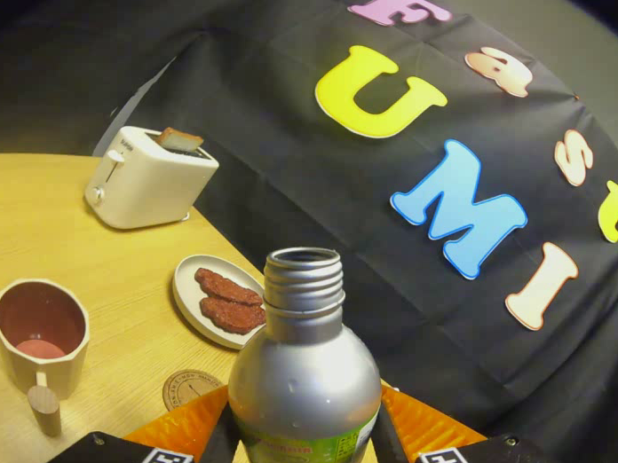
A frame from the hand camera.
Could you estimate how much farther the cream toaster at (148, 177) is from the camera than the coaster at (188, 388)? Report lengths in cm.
16.7

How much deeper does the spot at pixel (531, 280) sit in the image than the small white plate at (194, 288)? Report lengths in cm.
20.7

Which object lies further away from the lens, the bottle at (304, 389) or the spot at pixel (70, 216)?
spot at pixel (70, 216)

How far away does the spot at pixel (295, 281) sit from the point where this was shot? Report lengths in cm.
8.5

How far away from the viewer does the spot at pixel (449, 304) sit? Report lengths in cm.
67.6

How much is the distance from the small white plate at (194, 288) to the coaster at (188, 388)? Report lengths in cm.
20.6

